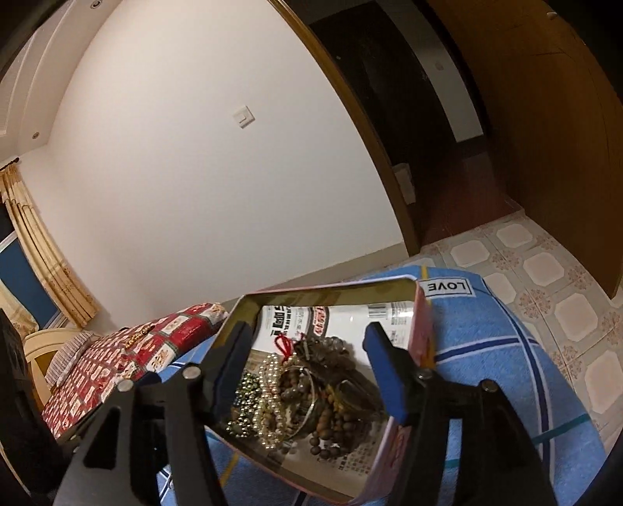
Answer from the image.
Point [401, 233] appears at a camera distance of 118.1cm.
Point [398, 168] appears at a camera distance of 158.8cm.
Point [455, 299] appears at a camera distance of 17.2cm.
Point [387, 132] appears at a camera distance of 215.2cm.
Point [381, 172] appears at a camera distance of 102.3cm.
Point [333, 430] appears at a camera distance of 12.0cm.
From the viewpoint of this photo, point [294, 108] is 91.1cm away.
